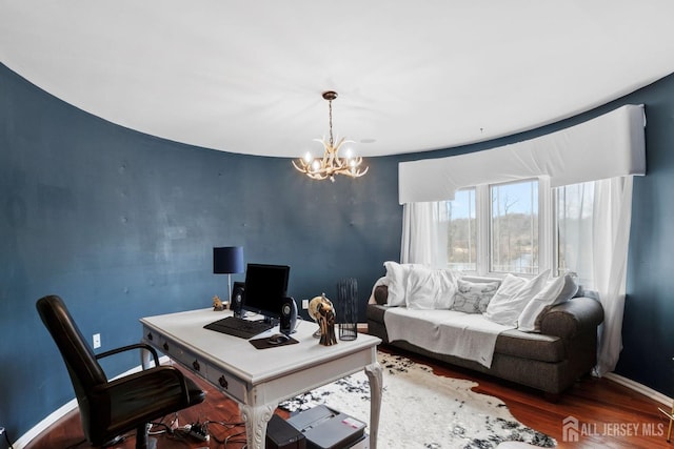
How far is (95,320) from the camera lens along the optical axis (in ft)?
10.1

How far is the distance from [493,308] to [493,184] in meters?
1.60

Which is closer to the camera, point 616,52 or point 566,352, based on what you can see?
point 616,52

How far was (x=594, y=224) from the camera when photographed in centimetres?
325

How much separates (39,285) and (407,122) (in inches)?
133

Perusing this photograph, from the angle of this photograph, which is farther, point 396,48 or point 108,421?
point 396,48

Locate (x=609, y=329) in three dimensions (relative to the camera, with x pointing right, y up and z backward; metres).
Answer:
(2.39, -0.92, -3.07)

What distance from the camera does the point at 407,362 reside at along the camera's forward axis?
3699 millimetres

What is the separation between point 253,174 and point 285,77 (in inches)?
92.5

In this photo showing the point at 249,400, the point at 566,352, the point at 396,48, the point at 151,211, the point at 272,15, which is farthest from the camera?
the point at 151,211

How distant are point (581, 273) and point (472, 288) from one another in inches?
40.7

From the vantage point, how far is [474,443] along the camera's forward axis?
2.24m

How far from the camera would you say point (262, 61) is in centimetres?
224

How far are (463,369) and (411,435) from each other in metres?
1.36

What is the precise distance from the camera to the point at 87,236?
120 inches

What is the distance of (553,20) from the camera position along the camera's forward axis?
1.88 metres

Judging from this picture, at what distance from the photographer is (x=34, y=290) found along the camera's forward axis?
2514 millimetres

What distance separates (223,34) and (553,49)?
6.54 ft

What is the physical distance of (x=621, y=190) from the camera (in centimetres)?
301

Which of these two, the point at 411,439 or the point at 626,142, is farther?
the point at 626,142

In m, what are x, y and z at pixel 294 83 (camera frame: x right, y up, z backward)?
(-0.31, 1.03, -2.56)

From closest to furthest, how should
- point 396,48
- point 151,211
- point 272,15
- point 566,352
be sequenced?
point 272,15
point 396,48
point 566,352
point 151,211

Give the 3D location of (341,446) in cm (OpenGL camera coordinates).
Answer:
(3, -122, -192)
